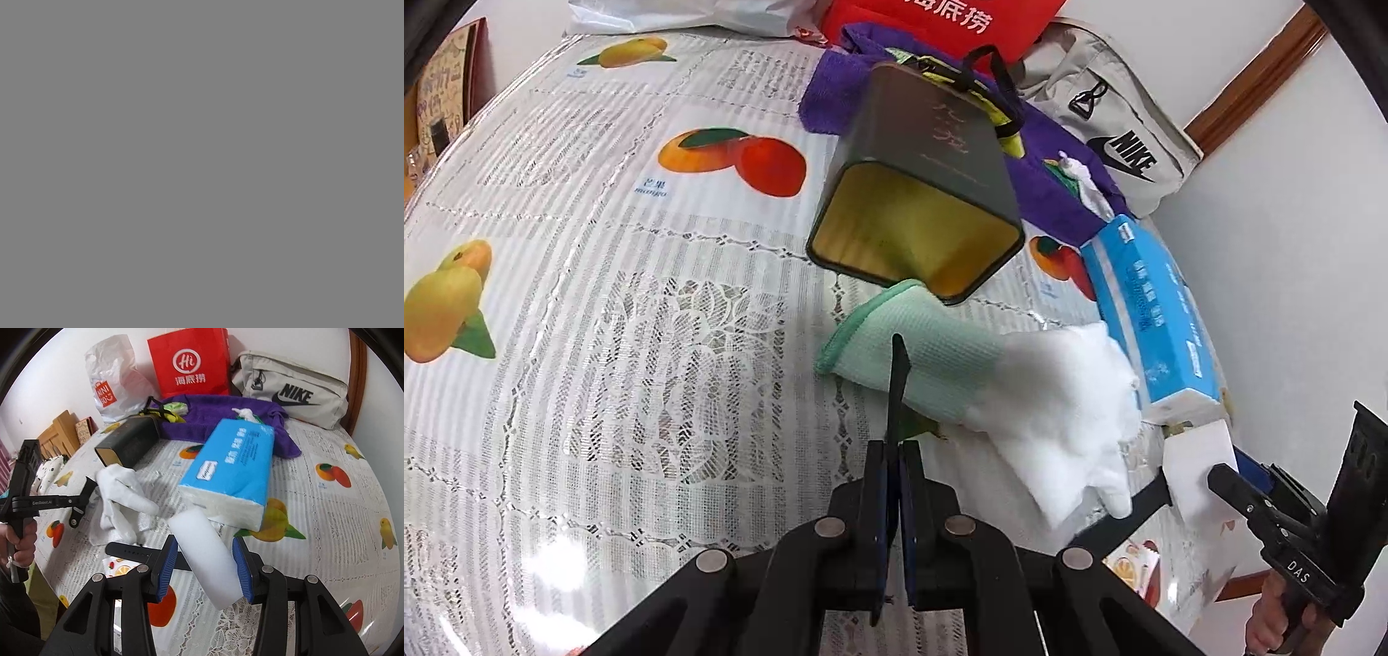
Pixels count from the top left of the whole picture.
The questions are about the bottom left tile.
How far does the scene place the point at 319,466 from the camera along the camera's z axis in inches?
8.82

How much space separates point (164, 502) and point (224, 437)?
0.396 ft

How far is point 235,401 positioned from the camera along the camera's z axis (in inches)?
14.70

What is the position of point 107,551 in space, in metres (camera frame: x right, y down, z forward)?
(-0.132, 0.070, 0.170)

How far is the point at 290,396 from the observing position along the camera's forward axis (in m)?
0.299

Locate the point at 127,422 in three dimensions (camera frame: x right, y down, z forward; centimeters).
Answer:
(-16.9, -16.6, 27.5)

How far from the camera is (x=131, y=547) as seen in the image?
0.564 feet

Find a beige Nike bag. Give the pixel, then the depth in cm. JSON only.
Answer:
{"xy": [290, 386], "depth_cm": 28.0}

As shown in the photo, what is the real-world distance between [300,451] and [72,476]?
54.1 centimetres

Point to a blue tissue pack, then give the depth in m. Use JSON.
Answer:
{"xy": [232, 464], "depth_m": 0.157}

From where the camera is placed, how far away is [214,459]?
166 mm

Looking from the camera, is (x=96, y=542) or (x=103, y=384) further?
(x=103, y=384)

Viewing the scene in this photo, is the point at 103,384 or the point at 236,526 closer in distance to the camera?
the point at 236,526

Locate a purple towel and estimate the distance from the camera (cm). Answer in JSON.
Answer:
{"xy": [215, 414], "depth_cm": 36.7}

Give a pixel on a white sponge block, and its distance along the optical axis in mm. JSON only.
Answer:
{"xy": [205, 555], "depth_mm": 104}

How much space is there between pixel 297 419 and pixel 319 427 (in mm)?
71

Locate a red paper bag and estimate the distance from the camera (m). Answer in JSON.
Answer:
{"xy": [189, 366], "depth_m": 0.335}

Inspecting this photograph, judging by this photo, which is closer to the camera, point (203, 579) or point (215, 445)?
point (203, 579)

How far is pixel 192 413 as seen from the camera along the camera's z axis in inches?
15.04

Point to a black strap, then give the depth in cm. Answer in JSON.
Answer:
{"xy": [131, 551], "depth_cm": 16.8}

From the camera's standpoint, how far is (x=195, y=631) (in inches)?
4.39

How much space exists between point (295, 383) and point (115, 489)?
467 millimetres

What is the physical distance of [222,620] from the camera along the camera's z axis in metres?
0.117
